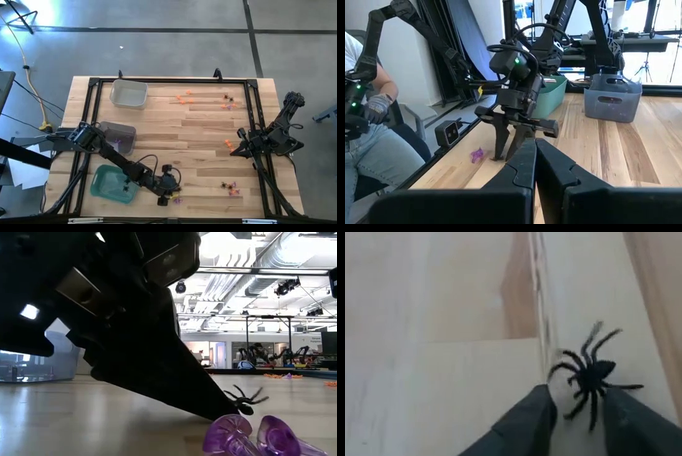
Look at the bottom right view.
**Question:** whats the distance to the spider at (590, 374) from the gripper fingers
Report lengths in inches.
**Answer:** That's about 0.5 in.

